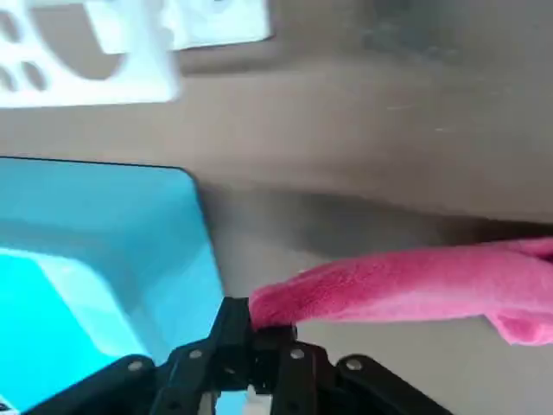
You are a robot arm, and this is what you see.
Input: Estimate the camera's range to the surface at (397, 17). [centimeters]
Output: ~14.6 centimeters
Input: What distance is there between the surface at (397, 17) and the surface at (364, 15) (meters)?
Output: ~0.015 meters
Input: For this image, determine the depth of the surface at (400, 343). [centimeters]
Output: ~27.5 centimeters
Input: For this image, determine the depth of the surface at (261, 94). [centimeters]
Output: ~18.4 centimeters
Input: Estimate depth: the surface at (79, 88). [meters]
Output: ~0.097 meters
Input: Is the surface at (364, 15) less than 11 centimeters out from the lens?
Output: No
